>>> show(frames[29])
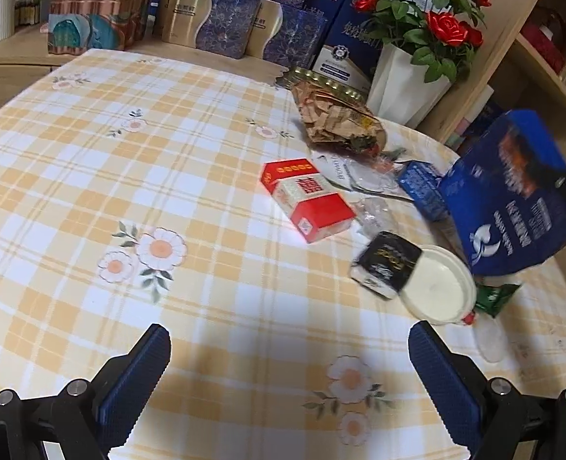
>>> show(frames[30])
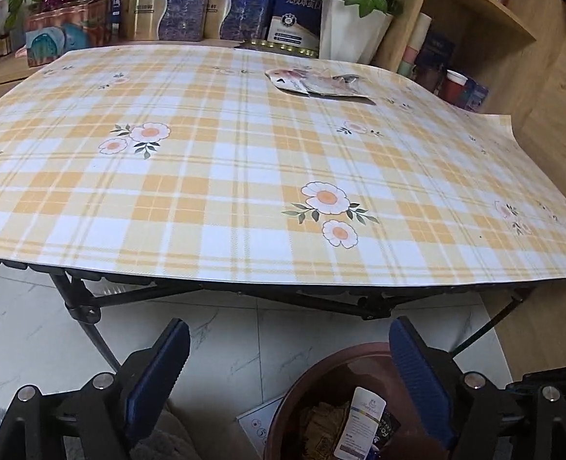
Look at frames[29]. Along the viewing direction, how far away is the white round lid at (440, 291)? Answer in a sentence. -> The white round lid at (440, 291) has a depth from the camera of 0.279 metres.
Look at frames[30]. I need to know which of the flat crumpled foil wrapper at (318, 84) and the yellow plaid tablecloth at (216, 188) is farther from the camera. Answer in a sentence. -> As for the flat crumpled foil wrapper at (318, 84) and the yellow plaid tablecloth at (216, 188), the farther away is the flat crumpled foil wrapper.
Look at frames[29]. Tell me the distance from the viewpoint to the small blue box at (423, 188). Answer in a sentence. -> The small blue box at (423, 188) lies at roughly 0.370 metres from the camera.
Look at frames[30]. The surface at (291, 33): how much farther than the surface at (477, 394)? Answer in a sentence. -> How much farther the surface at (291, 33) is than the surface at (477, 394) from the camera: 0.700 metres.
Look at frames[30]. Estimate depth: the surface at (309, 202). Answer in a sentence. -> By my estimate, the surface at (309, 202) is 0.224 metres from the camera.
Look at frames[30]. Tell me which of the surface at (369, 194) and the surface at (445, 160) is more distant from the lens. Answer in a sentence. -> Of the surface at (369, 194) and the surface at (445, 160), the one with the larger depth is the surface at (445, 160).
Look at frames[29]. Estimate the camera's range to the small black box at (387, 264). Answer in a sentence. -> The camera sees the small black box at (387, 264) at a depth of 0.250 metres.
